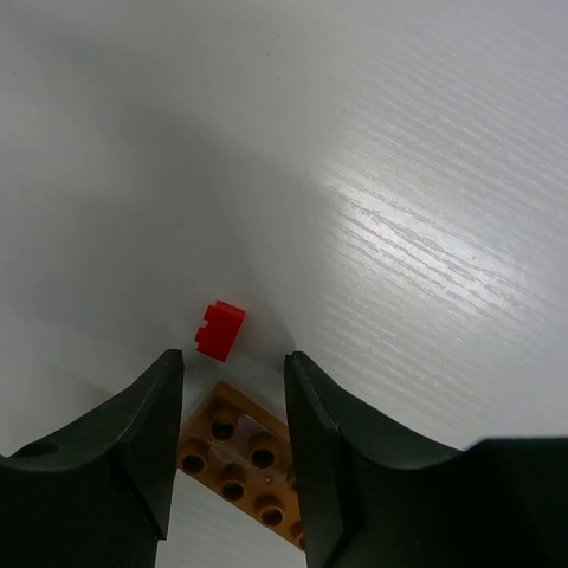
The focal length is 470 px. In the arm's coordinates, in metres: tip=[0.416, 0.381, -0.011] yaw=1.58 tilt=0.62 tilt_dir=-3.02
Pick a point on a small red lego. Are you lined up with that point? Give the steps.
Small red lego: at (215, 337)
Going straight down, the gripper lands at: (233, 354)
Error right in the image ≈ -0.005 m
Error up in the image ≈ 0.007 m
Image right, in the arm's axes = (cos(yaw), sin(yaw)) = (cos(1.58), sin(1.58)) = (-0.009, 1.000)
Image up, in the arm's axes = (-sin(yaw), cos(yaw)) = (-1.000, -0.009)
Move = error right * image right + error up * image up = -0.005 * (-0.009, 1.000) + 0.007 * (-1.000, -0.009) = (-0.007, -0.005) m
Target = tip + move = (0.416, 0.381) + (-0.007, -0.005) = (0.409, 0.376) m
Length of the move = sqrt((-0.007)^2 + (-0.005)^2) = 0.009 m
Lined up (within 0.02 m)? 0.009 < 0.02, so yes
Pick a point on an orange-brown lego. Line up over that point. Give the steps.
Orange-brown lego: at (234, 449)
Going straight down, the gripper lands at: (233, 354)
Error right in the image ≈ 0.001 m
Error up in the image ≈ -0.030 m
Image right, in the arm's axes = (cos(yaw), sin(yaw)) = (cos(1.58), sin(1.58)) = (-0.009, 1.000)
Image up, in the arm's axes = (-sin(yaw), cos(yaw)) = (-1.000, -0.009)
Move = error right * image right + error up * image up = 0.001 * (-0.009, 1.000) + (-0.030) * (-1.000, -0.009) = (0.030, 0.001) m
Target = tip + move = (0.416, 0.381) + (0.030, 0.001) = (0.446, 0.382) m
Length of the move = sqrt(0.030^2 + 0.001^2) = 0.030 m
Lined up already (within 0.02 m)? 0.030 >= 0.02, so no
